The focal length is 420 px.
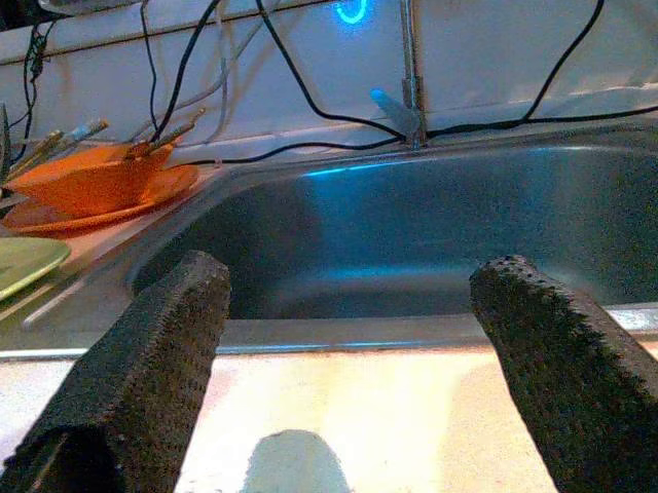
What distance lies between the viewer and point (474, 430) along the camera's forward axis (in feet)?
0.415

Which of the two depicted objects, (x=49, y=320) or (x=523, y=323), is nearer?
(x=523, y=323)

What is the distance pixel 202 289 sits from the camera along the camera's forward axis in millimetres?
86

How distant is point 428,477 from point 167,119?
57.5cm

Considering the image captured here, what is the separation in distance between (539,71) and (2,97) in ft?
2.605

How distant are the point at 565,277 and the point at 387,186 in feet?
0.741

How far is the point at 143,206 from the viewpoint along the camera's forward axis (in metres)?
0.442

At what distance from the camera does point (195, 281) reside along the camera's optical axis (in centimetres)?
8.5

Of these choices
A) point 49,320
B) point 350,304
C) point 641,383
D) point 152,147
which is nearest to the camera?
point 641,383

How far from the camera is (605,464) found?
6.1cm

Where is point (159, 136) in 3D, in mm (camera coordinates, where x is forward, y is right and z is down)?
(600, -245, -150)

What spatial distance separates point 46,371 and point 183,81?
49.5 centimetres

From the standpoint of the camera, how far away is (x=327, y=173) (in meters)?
0.510

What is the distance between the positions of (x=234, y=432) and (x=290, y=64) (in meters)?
0.507

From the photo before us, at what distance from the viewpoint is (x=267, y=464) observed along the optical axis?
12.8 centimetres

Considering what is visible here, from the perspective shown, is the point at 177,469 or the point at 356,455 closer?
the point at 177,469

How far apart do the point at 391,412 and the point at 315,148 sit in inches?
19.09

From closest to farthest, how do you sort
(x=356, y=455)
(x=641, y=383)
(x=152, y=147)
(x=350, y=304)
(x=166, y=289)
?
(x=641, y=383) < (x=166, y=289) < (x=356, y=455) < (x=152, y=147) < (x=350, y=304)

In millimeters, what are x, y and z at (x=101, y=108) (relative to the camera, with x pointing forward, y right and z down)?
(633, -349, -201)

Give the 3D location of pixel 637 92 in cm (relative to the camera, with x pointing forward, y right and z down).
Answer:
(49.2, 37.3, -17.5)

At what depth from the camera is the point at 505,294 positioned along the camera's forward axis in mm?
90

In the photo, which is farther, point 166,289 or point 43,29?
point 43,29

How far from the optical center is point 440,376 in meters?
0.149
